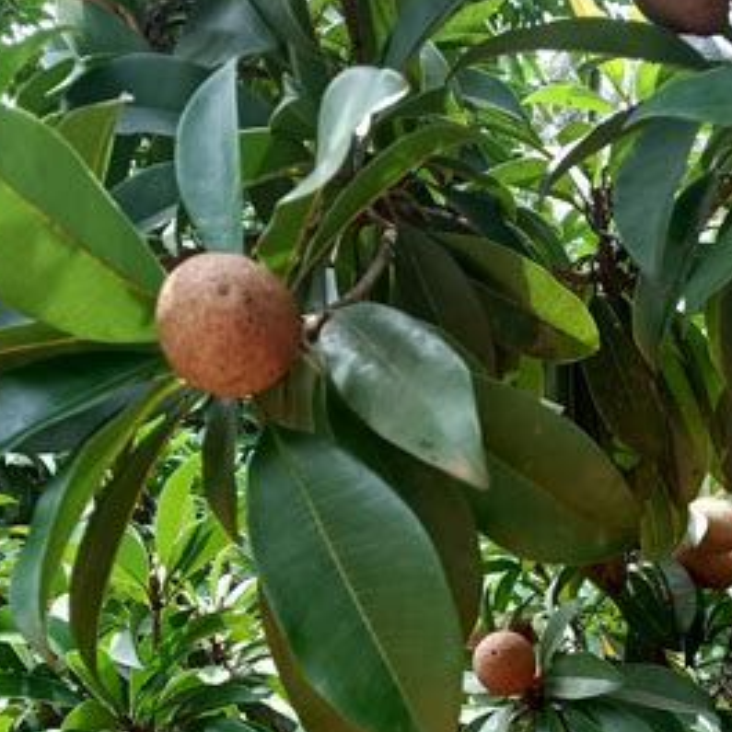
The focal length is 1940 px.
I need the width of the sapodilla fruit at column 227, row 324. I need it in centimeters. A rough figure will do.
6 centimeters
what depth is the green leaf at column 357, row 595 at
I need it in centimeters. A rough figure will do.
75 centimeters
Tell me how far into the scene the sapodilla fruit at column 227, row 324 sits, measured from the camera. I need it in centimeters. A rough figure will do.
73 centimeters
